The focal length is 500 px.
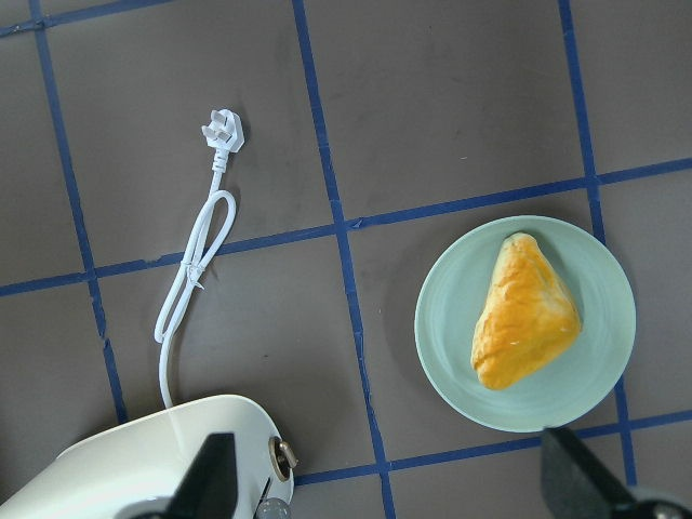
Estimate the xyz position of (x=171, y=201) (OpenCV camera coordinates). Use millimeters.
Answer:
(-172, -52, 476)

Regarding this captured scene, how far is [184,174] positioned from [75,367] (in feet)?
0.721

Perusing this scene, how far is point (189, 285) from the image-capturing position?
18.57 inches

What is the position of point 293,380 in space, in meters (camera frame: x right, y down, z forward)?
(-0.058, 0.121, 0.489)

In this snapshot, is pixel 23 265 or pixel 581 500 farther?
pixel 23 265

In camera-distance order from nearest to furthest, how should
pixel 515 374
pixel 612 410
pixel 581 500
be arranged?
pixel 581 500
pixel 515 374
pixel 612 410

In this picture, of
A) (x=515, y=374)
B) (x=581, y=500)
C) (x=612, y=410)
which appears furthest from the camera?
(x=612, y=410)

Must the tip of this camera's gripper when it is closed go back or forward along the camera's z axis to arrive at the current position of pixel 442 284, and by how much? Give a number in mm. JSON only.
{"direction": "forward", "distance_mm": 307}

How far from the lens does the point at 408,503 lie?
19.54 inches

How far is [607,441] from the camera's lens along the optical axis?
48.7 centimetres

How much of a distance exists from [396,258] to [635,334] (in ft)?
0.788

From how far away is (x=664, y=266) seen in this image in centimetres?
47.1

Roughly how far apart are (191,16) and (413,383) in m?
0.404

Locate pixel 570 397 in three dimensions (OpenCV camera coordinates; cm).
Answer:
(20.7, 13.4, 47.4)

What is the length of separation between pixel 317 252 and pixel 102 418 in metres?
0.272

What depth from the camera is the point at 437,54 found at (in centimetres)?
45.9

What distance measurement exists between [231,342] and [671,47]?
0.495 meters

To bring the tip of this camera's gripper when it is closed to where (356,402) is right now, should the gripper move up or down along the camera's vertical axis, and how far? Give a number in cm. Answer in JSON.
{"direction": "down", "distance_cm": 8.4}

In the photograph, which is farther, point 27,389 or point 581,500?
point 27,389

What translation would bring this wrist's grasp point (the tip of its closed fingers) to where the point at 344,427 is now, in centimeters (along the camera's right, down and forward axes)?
(-1.9, 10.9, 33.2)

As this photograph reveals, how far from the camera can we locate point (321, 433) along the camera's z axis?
0.493 metres

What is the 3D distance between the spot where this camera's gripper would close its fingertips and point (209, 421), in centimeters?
30.9

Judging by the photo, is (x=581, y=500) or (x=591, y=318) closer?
(x=581, y=500)

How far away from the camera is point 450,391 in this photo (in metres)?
0.474

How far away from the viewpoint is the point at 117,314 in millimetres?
487

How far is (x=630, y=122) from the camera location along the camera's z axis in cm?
46.0

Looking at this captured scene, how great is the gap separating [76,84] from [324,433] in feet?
1.342
